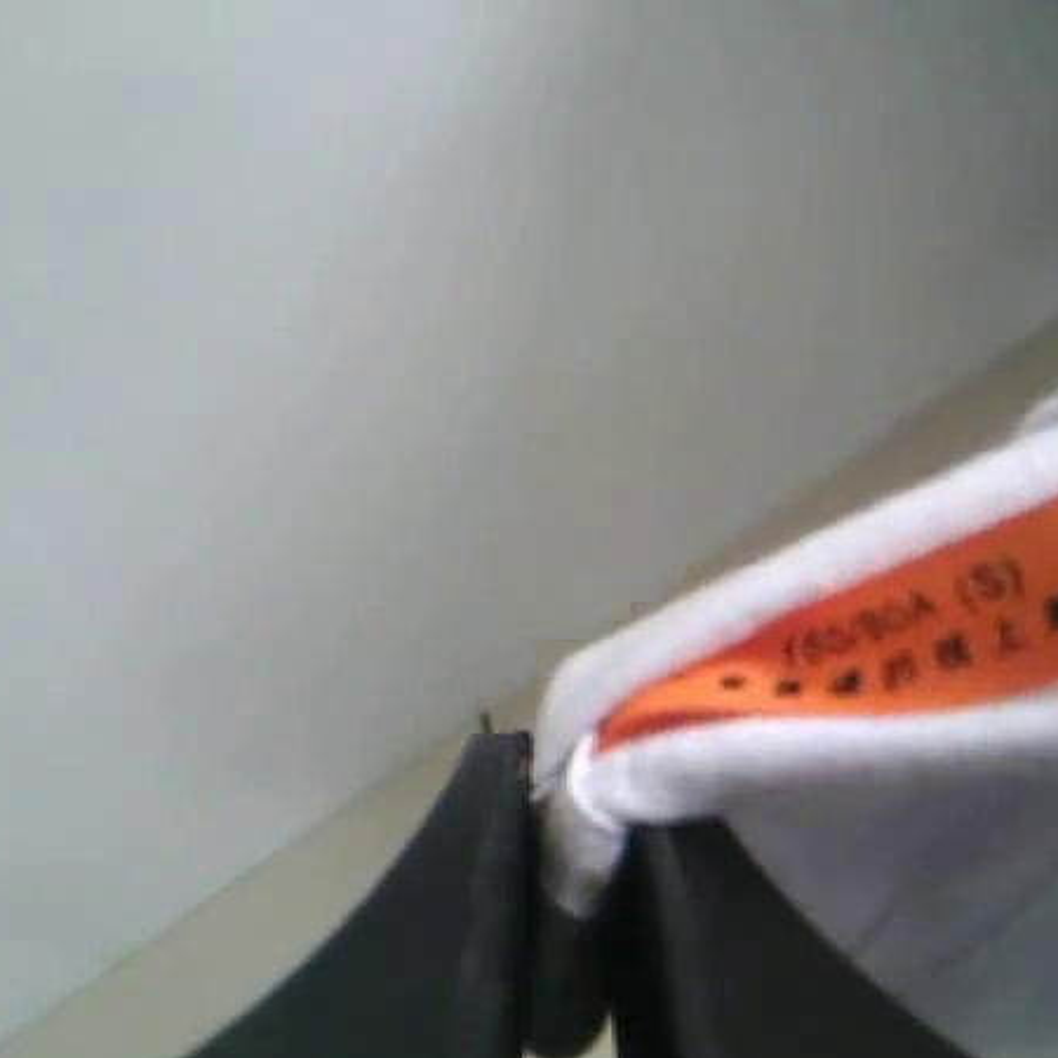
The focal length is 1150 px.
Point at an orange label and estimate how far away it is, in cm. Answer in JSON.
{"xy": [927, 624], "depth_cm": 9.9}
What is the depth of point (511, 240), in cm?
54.6
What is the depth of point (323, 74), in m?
0.489
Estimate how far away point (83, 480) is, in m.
0.602
